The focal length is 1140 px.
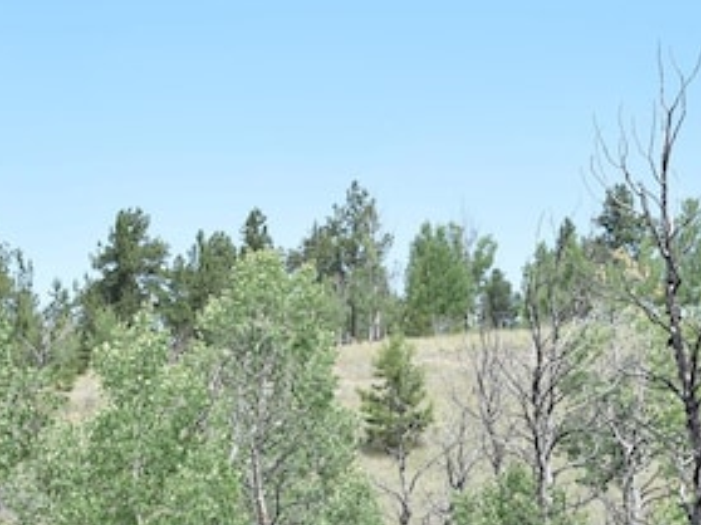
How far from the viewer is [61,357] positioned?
43.3 metres

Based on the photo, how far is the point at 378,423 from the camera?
160ft

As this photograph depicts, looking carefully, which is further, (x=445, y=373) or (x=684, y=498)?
(x=445, y=373)

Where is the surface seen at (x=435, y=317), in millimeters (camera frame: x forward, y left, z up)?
(79724, -5852, -3885)

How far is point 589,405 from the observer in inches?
1006

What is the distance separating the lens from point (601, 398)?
24.1 m

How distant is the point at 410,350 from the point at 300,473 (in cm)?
2384

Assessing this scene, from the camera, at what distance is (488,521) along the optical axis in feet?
75.1

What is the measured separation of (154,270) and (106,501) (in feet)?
128

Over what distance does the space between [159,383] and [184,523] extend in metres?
2.42

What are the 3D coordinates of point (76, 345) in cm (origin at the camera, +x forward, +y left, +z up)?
(5032, 1229, -371)

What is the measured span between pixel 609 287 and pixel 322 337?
6380 millimetres

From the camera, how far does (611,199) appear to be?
14697 mm

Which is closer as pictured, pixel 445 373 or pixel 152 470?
pixel 152 470

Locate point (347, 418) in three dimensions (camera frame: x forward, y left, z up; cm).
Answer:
(2664, 7, -366)

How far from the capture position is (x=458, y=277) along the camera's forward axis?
79.1 metres

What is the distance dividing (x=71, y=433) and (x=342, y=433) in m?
7.86

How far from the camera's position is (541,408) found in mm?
23229

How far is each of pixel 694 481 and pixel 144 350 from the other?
30.4ft

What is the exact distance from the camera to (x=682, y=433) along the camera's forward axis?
69.8 ft
